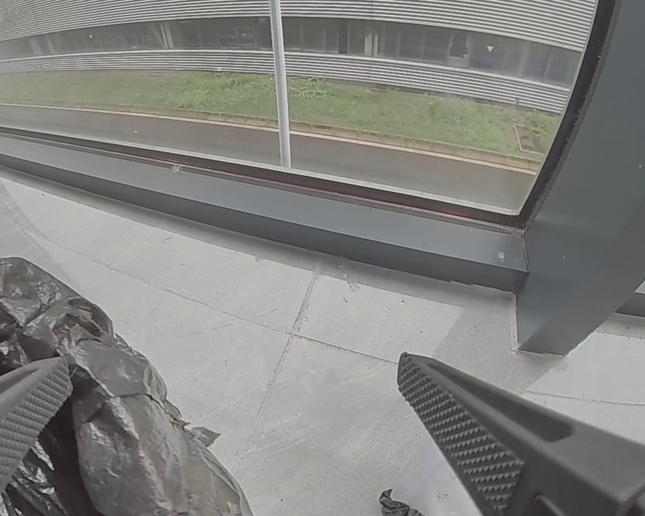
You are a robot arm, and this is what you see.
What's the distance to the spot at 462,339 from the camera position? roughly 16.4 inches
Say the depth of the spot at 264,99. roughly 16.4 inches
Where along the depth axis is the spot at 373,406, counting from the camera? roughly 14.8 inches
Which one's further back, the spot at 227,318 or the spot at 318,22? the spot at 227,318
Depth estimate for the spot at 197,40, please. roughly 14.4 inches
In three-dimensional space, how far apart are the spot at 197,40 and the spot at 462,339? roughly 18.9 inches
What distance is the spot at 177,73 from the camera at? roughly 16.0 inches
